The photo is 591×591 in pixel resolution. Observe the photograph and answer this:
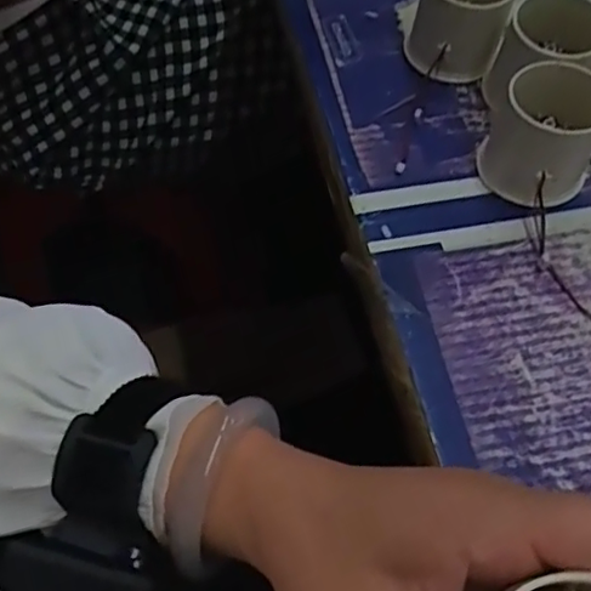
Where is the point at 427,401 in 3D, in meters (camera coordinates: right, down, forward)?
(0.060, 0.048, 0.321)

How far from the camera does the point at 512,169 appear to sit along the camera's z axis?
380 millimetres

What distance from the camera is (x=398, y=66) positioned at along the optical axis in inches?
17.45

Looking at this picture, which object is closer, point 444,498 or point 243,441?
point 444,498

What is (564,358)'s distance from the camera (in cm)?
33.7

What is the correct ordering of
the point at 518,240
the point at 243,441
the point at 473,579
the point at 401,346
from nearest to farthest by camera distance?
1. the point at 473,579
2. the point at 243,441
3. the point at 401,346
4. the point at 518,240

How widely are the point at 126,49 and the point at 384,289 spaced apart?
34.8 centimetres

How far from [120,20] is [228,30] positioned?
0.294 feet

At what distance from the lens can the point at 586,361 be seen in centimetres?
33.6

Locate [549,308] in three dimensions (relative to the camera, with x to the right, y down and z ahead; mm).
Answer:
(123, 7, 350)

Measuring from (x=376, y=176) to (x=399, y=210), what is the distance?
0.081ft

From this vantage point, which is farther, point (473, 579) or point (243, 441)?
point (243, 441)

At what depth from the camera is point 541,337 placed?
1.120 ft

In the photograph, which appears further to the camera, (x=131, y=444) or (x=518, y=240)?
(x=518, y=240)

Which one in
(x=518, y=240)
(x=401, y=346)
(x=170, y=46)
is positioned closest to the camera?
(x=401, y=346)

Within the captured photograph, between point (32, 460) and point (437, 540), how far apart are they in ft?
0.50

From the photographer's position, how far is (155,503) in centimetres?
24.6

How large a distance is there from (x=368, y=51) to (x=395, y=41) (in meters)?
0.02

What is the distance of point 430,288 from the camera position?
1.159 ft

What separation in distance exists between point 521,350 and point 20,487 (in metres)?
0.23

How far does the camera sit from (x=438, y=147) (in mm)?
405

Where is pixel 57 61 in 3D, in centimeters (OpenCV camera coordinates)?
(-19.8, -19.5, 58.9)

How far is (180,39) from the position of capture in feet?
1.97
